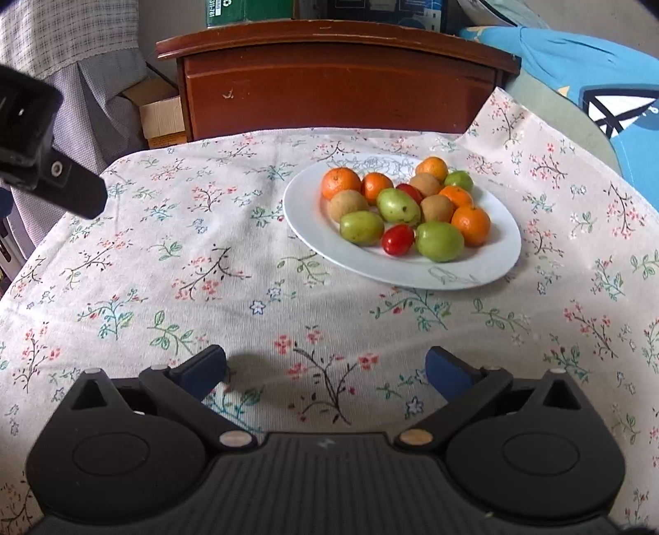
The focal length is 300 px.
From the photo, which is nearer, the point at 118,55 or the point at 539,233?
the point at 539,233

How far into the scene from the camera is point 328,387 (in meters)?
0.144

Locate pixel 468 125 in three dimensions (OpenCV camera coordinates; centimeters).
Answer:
(21.5, -22.6, 38.1)

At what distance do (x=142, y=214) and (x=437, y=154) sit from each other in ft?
1.185

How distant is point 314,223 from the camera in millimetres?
226

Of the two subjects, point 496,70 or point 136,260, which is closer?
point 136,260

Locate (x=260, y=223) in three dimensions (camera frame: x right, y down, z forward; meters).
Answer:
(-0.053, -0.045, 0.249)

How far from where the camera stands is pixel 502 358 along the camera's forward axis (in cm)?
15.5

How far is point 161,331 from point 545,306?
263 mm

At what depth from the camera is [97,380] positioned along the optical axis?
0.066 meters

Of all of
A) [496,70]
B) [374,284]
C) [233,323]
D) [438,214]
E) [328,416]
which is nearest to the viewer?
[328,416]

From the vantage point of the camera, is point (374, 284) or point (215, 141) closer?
point (374, 284)

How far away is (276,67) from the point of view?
0.325 metres

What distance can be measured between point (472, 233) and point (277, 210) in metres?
0.164

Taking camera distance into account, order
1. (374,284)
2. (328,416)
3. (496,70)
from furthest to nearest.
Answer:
(496,70)
(374,284)
(328,416)

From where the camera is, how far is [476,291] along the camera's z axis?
193 mm

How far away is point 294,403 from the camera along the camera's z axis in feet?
0.454

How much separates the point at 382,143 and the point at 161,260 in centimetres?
31.7

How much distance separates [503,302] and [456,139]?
31.0 centimetres

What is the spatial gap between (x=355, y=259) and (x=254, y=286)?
68 mm

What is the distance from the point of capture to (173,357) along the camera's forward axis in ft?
0.504

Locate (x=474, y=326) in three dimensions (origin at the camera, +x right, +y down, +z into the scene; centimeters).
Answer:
(9.3, 3.1, 17.3)

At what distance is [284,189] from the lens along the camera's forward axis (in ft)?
0.958
